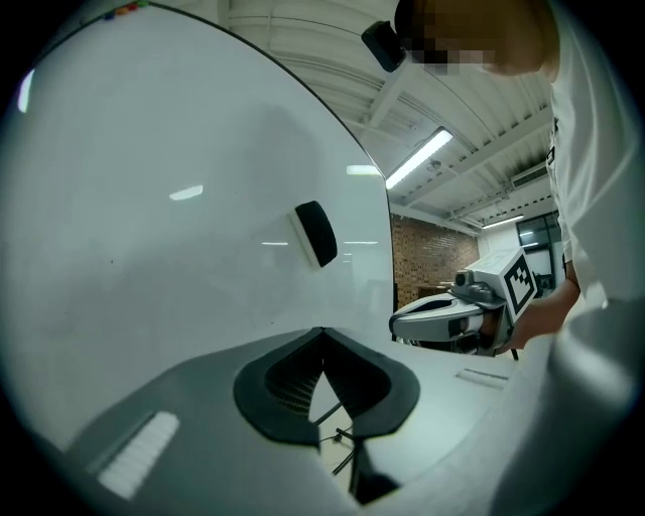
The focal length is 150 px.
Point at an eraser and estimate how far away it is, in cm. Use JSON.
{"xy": [315, 234], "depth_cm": 27.4}
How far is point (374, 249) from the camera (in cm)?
53.1
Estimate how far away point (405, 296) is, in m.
2.382
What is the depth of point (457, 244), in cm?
269.1
